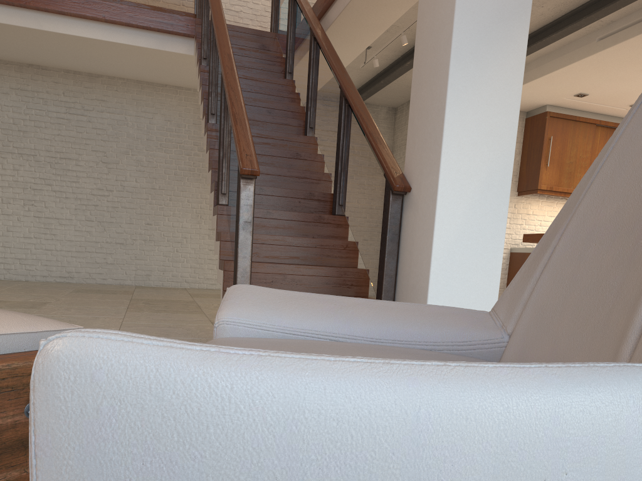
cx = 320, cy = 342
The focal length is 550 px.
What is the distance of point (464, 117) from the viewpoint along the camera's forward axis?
9.41ft

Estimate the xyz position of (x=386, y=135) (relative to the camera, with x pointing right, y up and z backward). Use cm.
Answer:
(105, 333, -879)

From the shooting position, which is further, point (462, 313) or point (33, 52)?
point (33, 52)

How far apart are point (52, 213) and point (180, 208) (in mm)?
1721

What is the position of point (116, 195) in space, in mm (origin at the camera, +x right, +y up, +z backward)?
(-2906, 2098, -7784)

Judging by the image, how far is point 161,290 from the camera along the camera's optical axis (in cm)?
757

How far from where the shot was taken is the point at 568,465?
49 centimetres

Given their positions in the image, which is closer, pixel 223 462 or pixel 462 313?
pixel 223 462

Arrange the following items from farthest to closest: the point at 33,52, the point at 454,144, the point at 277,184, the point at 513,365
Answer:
1. the point at 33,52
2. the point at 277,184
3. the point at 454,144
4. the point at 513,365

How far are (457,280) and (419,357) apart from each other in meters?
2.08

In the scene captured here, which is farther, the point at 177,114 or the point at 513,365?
the point at 177,114

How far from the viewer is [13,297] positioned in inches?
215

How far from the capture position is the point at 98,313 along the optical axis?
4682mm

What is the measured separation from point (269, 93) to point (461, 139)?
3271 mm

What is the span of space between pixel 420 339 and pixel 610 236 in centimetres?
43

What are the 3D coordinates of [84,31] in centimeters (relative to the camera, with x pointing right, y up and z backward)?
(-264, 349, -612)

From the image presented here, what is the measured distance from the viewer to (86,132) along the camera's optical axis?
7.54 m

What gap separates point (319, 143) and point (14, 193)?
4923 millimetres

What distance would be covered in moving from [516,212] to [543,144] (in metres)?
0.98

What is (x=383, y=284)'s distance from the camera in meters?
3.33

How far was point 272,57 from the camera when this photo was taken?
20.3 feet

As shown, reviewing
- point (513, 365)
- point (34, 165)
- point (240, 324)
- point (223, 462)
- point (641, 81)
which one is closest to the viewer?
point (223, 462)

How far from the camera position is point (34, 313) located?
442 cm
